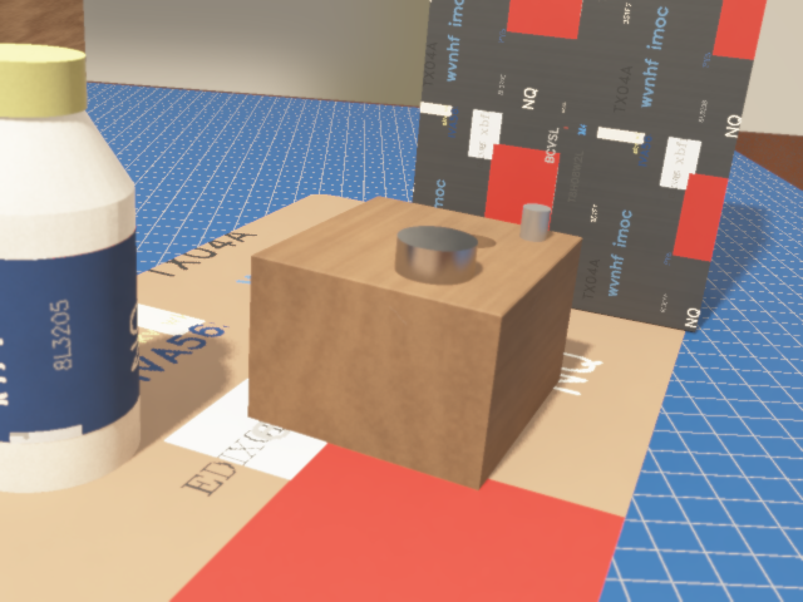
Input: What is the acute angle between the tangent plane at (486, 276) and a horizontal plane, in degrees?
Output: 0°
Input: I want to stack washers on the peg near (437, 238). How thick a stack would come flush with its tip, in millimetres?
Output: 10mm
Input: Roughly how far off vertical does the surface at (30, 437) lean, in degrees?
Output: 1°
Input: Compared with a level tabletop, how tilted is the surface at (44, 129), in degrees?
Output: 59°
